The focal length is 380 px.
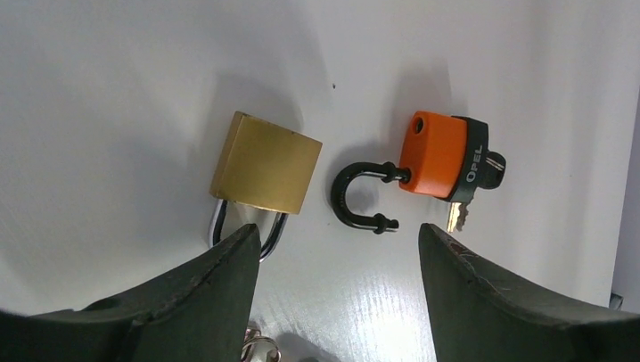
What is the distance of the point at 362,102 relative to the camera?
0.577 feet

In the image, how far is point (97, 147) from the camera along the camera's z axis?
117 mm

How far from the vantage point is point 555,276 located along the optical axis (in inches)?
15.39

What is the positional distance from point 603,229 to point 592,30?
11.01 inches

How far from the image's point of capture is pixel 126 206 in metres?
0.12

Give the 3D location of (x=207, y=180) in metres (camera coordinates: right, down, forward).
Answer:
(-0.040, 0.000, 0.139)

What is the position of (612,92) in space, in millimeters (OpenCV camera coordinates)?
(309, -94, 382)

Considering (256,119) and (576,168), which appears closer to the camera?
(256,119)

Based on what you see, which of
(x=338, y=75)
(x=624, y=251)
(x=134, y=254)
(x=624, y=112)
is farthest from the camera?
(x=624, y=251)

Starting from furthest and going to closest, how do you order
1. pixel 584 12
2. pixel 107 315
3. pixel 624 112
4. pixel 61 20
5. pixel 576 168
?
1. pixel 624 112
2. pixel 576 168
3. pixel 584 12
4. pixel 61 20
5. pixel 107 315

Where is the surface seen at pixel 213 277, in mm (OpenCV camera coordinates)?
(-26, 24, 96)

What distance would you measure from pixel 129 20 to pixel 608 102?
1.470 ft

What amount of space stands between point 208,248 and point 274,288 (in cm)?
3.9

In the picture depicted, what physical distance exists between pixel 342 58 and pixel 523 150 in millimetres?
191

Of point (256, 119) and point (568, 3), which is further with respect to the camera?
point (568, 3)

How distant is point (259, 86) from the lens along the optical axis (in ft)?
0.47

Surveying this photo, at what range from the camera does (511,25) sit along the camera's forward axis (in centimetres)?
23.8

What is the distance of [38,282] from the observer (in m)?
0.12

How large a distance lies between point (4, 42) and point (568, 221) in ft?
1.46

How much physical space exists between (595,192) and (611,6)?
0.649 feet

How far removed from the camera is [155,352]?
6.8cm

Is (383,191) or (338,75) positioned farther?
(383,191)

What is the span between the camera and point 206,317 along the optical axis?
92 millimetres
